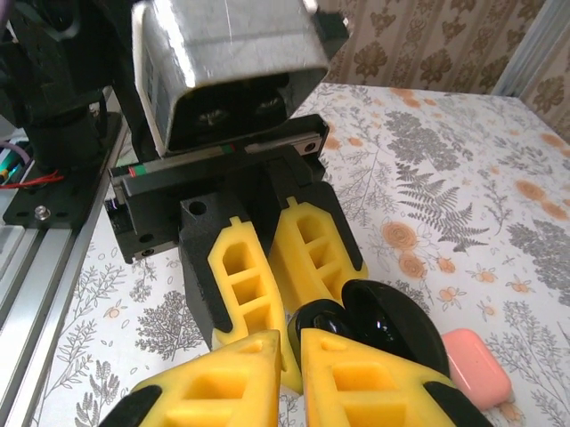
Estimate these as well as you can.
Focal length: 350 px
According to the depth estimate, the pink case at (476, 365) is 27.4 cm from the camera.
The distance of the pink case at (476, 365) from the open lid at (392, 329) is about 23.0 cm.
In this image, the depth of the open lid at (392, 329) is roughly 10.0 cm.
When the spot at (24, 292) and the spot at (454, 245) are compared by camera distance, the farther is the spot at (454, 245).
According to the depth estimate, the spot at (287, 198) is 14.0 cm from the camera.
